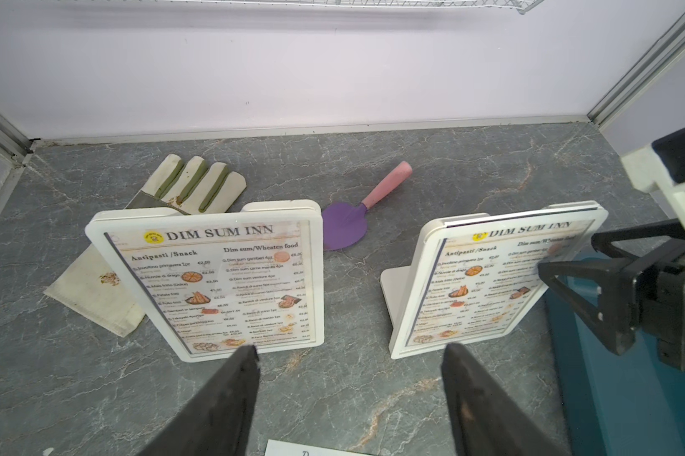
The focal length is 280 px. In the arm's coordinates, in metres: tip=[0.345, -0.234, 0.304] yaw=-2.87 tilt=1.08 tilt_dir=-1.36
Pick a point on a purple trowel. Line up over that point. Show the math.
Purple trowel: at (345, 224)
Going straight down, the gripper lands at: (318, 397)
Gap right in the image: about 0.033 m
Gap up in the image: about 0.218 m
Image right, in the arm's axes = (cos(yaw), sin(yaw)) = (cos(-2.87), sin(-2.87)) = (-0.963, -0.268)
Image up, in the arm's axes = (-sin(yaw), cos(yaw)) = (0.268, -0.963)
Move = gap right * image right + gap up * image up = 0.033 * (-0.963, -0.268) + 0.218 * (0.268, -0.963) = (0.027, -0.219) m
Target = tip + move = (0.345, -0.234) + (0.027, -0.219) = (0.372, -0.453) m
Length of the move = sqrt(0.027^2 + (-0.219)^2) = 0.221 m
Lined up before the move (within 0.02 m)? 0.221 >= 0.02, so no
